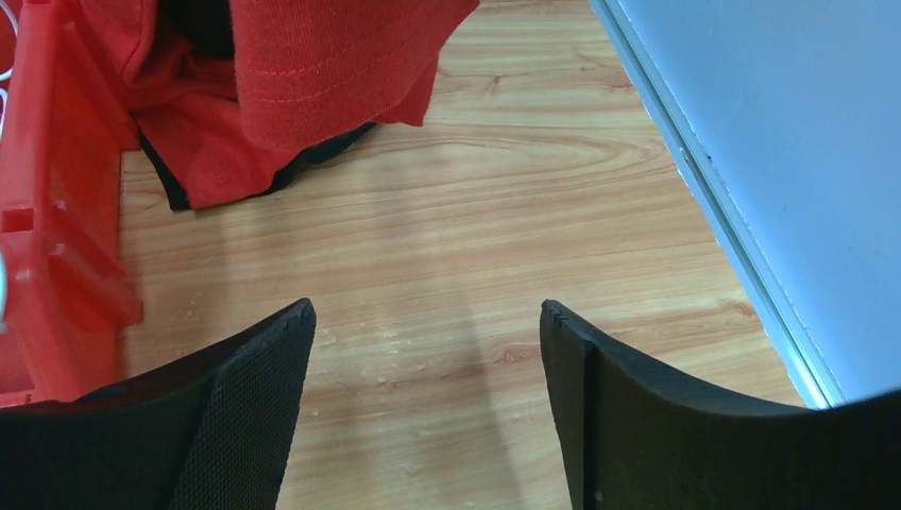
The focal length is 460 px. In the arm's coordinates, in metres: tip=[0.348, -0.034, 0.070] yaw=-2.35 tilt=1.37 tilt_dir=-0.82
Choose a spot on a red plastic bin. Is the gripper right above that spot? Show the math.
Red plastic bin: pixel (70, 132)
Where the gripper would land: (407, 361)
Gap right in the image ≈ -0.123 m
Gap up in the image ≈ 0.054 m
Image right, in the arm's axes = (cos(yaw), sin(yaw)) = (cos(-2.35), sin(-2.35)) = (-0.703, -0.711)
Image up, in the arm's axes = (-sin(yaw), cos(yaw)) = (0.711, -0.703)
Move = gap right * image right + gap up * image up = -0.123 * (-0.703, -0.711) + 0.054 * (0.711, -0.703) = (0.125, 0.049) m
Goal = tip + move = (0.348, -0.034) + (0.125, 0.049) = (0.473, 0.015) m
Distance to move = sqrt(0.125^2 + 0.049^2) = 0.134 m
Lined up (within 0.02 m)? 0.134 >= 0.02, so no
